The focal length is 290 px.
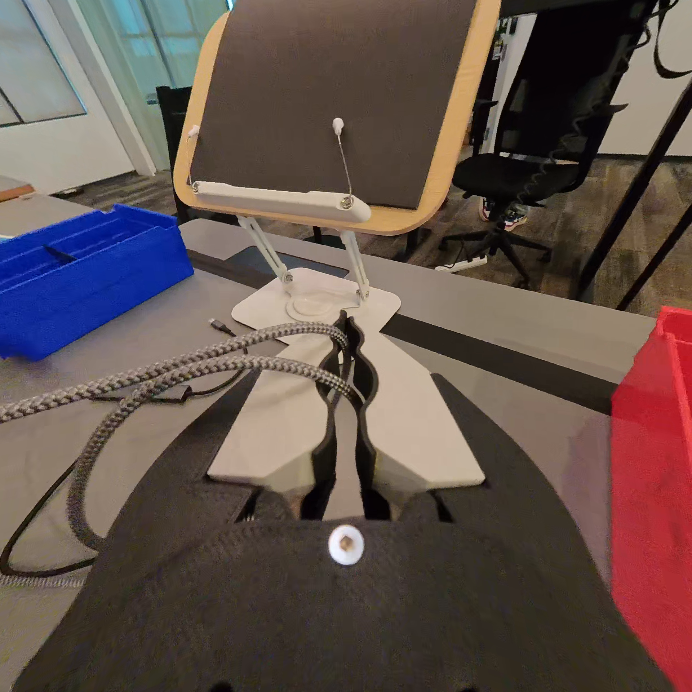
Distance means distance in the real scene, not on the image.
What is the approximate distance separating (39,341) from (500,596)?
0.57m

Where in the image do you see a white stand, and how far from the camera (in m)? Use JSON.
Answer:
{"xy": [318, 299], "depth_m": 0.443}

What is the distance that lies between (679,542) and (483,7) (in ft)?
1.28

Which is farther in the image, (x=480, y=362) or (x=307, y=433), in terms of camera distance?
(x=480, y=362)

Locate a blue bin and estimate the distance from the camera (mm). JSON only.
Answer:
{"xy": [82, 269], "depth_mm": 402}

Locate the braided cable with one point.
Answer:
[224,348]

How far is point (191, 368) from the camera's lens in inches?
3.17

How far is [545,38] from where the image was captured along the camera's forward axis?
1313 mm

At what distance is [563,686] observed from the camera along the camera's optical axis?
0.120 feet

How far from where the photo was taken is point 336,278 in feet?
1.62

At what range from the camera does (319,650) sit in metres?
0.04

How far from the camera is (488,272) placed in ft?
5.85

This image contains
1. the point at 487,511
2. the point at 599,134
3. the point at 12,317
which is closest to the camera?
the point at 487,511

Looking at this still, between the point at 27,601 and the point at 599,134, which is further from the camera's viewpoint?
the point at 599,134

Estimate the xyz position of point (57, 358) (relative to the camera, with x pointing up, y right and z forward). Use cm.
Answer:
(-1.8, -40.6, 40.9)

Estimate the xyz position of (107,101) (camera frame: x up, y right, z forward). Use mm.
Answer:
(3198, -3118, 3803)

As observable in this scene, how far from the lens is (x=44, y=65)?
11.179ft

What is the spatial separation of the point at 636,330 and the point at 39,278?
74.9 cm

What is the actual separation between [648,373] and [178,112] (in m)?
1.34

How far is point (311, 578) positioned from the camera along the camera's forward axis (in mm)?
45

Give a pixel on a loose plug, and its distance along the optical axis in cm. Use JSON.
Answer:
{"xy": [219, 324], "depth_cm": 42.4}
